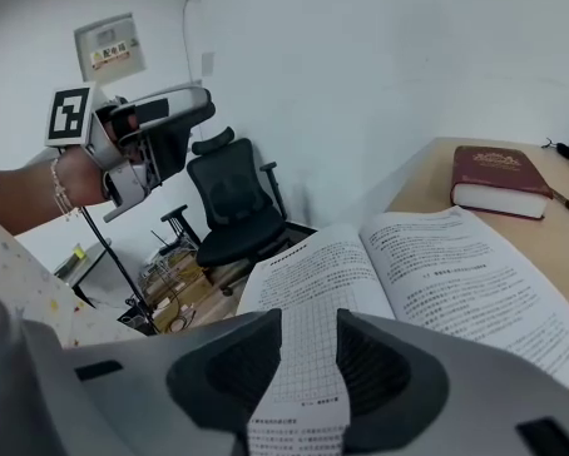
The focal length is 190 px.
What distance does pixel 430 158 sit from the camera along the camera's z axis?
0.40 meters

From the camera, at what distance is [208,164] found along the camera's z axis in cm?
130.2

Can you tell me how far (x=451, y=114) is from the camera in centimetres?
44.3

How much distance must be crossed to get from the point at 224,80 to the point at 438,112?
144.0 centimetres

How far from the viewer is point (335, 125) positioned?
0.84 metres

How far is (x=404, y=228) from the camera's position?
0.21 m

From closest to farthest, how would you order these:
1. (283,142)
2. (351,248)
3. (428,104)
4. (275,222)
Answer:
(351,248) < (428,104) < (275,222) < (283,142)

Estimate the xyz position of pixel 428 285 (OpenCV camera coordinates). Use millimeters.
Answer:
(132, 56, 144)

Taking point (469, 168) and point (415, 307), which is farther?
point (469, 168)

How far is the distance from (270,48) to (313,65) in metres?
0.32

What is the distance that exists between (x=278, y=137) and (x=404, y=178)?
0.82 meters

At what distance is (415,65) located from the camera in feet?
1.42

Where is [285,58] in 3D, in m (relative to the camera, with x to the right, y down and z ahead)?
(-0.024, -0.877, 0.778)

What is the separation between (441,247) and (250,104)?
1415 mm

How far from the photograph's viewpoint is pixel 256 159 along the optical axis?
151.7 cm

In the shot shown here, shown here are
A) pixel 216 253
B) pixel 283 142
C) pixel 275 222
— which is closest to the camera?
pixel 216 253

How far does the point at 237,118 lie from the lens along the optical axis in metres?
1.38

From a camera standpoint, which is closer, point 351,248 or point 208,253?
point 351,248

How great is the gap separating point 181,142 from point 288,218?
147.4 cm

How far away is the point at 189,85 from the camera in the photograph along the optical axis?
1.20 metres

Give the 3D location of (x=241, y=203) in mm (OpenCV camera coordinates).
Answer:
(-308, -171, 1333)

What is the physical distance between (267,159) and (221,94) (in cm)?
70.0

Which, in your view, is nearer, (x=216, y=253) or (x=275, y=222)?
(x=216, y=253)
